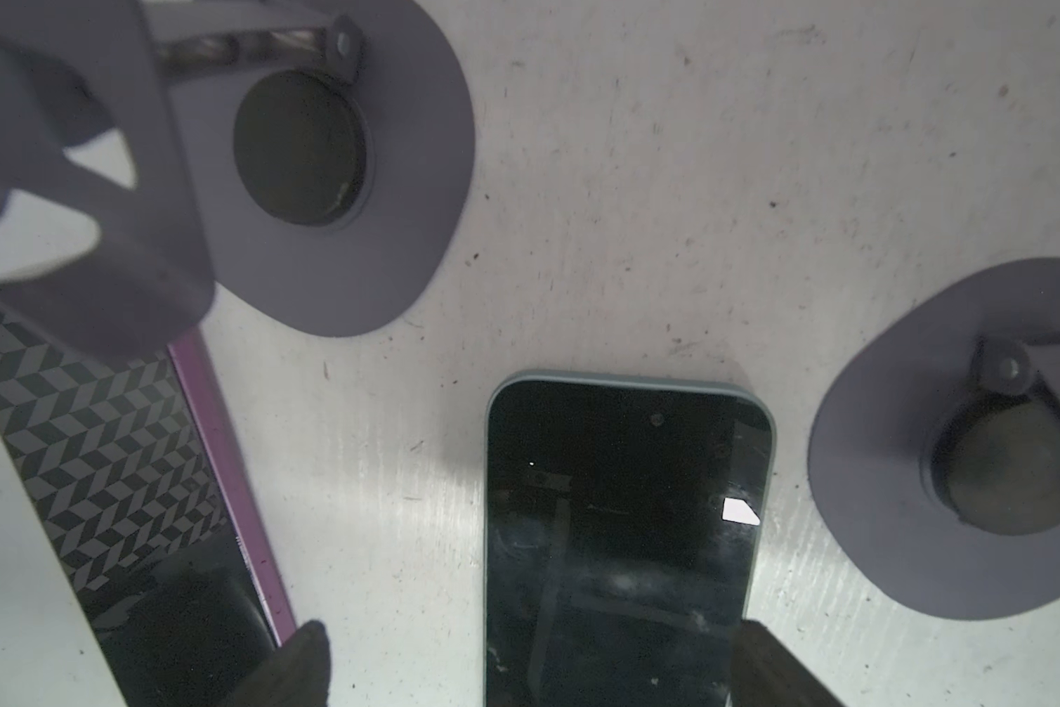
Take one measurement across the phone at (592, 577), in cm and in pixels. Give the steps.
True span ≈ 7.3 cm
Edges: (485, 576), (748, 580)
Span in pixels = sqrt((748 - 485)^2 + (580 - 576)^2) = 263 px
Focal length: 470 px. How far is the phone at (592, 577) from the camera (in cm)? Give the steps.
Distance from the camera = focal length * true span / span in pixels = 470 * 7.3 / 263 = 13.0 cm
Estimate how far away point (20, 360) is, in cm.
13.8
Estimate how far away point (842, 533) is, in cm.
12.5
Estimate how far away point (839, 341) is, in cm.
11.7
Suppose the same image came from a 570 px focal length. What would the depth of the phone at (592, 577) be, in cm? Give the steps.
Distance from the camera = focal length * true span / span in pixels = 570 * 7.3 / 263 = 15.8 cm
